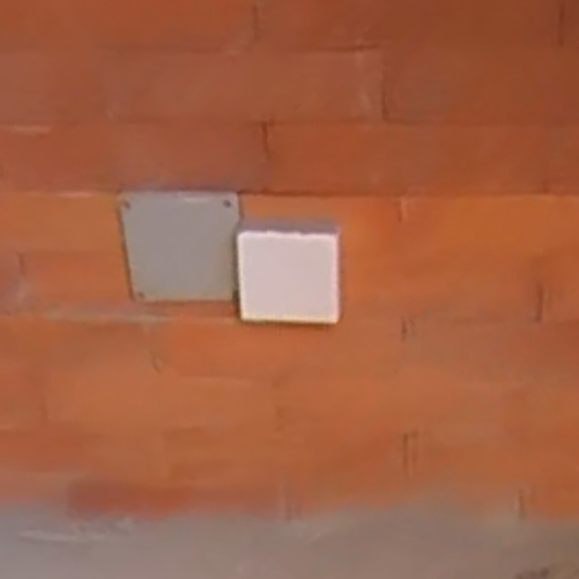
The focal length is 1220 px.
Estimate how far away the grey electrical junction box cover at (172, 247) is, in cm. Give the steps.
Edges: (120, 219), (240, 219)
Physical size ≈ 10.4 cm
Apparent size = 240 − 120 = 120 px
Distance = focal length × physical size ÷ apparent size = 1220 × 10.4 ÷ 120 = 105.7 cm
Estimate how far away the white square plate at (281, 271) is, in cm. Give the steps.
Edges: (236, 277), (340, 277)
Physical size ≈ 9.0 cm
Apparent size = 340 − 236 = 104 px
Distance = focal length × physical size ÷ apparent size = 1220 × 9.0 ÷ 104 = 105.6 cm
